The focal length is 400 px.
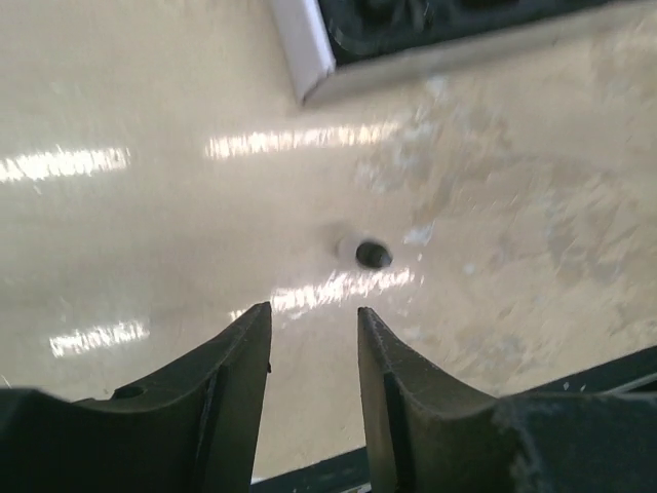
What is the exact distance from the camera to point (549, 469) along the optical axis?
30mm

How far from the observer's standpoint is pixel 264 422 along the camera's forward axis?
0.26 metres

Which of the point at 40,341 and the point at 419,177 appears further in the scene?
the point at 419,177

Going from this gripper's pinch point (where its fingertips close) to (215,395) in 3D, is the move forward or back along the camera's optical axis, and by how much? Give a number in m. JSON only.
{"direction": "back", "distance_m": 0.071}

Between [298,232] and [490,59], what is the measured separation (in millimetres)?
181

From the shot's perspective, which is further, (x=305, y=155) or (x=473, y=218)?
(x=473, y=218)

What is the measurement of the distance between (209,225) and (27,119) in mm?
104

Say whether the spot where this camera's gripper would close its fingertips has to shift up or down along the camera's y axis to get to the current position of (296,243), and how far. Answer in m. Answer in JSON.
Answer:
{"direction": "up", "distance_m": 0.028}

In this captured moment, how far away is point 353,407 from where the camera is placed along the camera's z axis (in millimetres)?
273

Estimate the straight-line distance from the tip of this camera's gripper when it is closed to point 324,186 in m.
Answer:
0.12

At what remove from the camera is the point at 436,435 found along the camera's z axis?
47 mm

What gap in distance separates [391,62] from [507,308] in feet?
0.66

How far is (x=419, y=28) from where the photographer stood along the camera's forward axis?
7.96 inches

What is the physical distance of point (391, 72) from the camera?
8.98 inches

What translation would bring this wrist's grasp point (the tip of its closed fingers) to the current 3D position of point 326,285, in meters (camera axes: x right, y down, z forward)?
(0.003, -0.002, 0.110)

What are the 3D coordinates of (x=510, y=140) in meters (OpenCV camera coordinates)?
(0.127, -0.079, 0.288)

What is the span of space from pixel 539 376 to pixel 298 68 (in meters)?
0.29

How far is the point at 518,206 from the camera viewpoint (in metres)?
0.30

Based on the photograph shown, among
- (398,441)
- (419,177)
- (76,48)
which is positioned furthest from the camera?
(419,177)

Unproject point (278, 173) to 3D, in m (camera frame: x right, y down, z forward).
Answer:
(-0.034, -0.046, 0.242)

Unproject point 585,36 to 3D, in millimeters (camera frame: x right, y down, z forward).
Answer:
(189, -161, 299)

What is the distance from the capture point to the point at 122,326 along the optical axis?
22.4 cm

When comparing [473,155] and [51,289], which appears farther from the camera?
[473,155]

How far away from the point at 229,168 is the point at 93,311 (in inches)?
4.30

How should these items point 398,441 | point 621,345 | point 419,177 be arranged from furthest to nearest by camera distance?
point 621,345
point 419,177
point 398,441

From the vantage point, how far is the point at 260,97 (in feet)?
0.77

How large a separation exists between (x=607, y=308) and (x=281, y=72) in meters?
0.32
